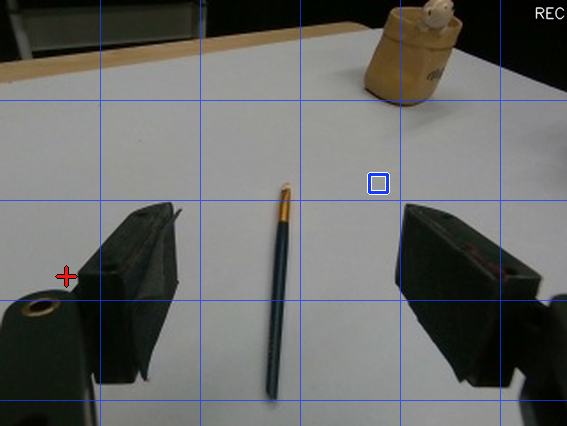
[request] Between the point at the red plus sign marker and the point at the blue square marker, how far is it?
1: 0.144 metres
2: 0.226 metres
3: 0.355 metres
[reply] 2: 0.226 metres
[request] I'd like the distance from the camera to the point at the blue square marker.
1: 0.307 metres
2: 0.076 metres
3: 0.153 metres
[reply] 1: 0.307 metres
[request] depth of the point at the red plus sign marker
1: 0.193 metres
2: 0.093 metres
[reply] 1: 0.193 metres
